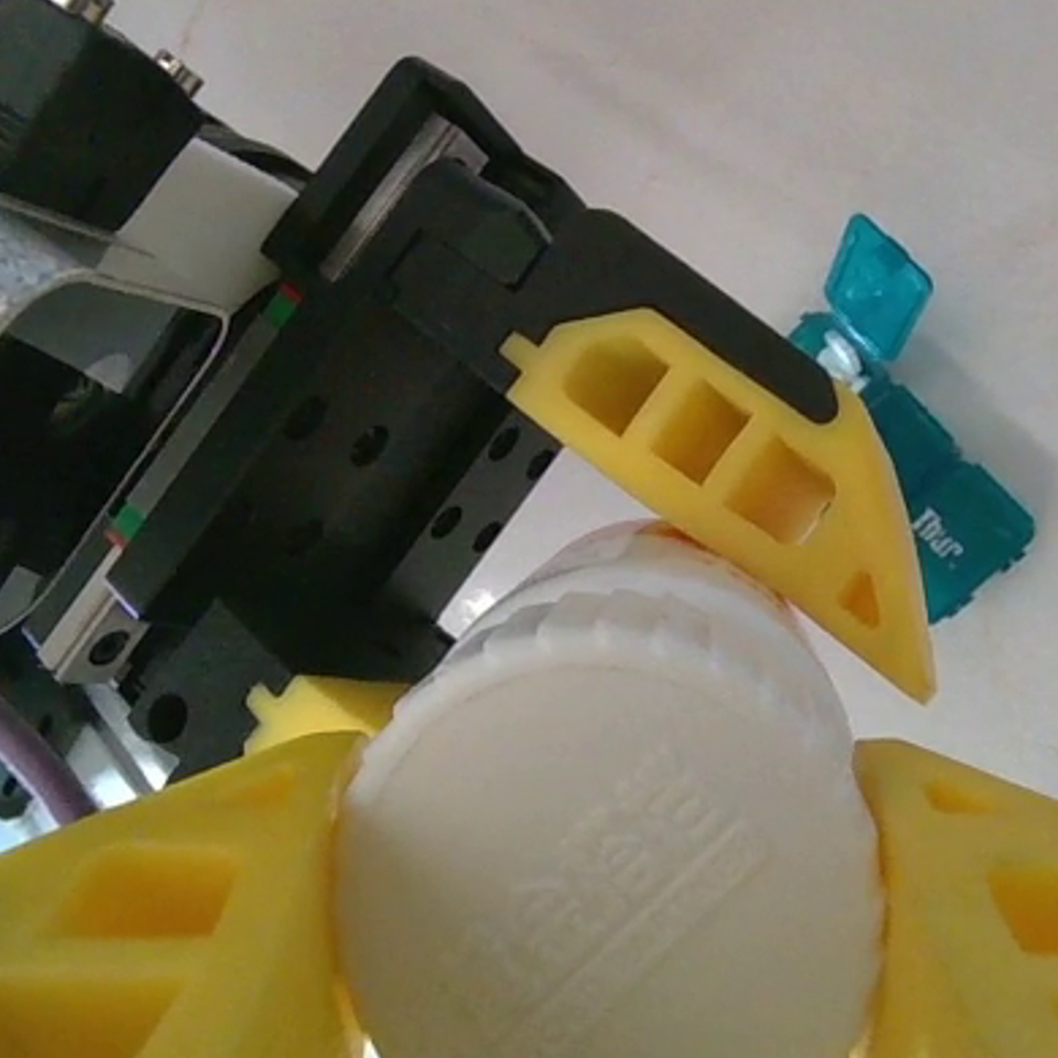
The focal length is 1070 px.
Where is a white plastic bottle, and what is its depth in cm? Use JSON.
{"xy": [611, 850], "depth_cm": 7.3}
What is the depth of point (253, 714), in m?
0.128
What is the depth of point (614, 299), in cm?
12.7
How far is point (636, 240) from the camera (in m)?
0.127
